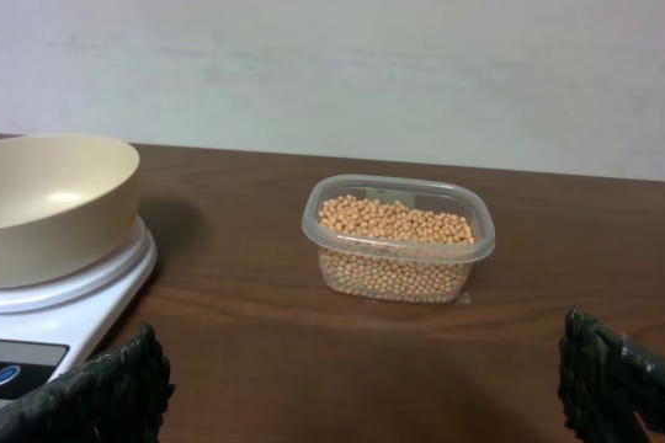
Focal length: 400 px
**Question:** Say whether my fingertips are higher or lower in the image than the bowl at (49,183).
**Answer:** lower

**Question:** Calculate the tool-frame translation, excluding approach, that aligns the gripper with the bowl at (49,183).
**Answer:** left: 28.6 centimeters, down: 5.2 centimeters

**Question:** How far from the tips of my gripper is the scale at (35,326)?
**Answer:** approx. 29.6 centimeters

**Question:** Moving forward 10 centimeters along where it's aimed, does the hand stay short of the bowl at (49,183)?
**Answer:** yes

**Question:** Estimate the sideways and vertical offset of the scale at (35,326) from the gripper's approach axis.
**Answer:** left: 22.7 centimeters, down: 11.5 centimeters

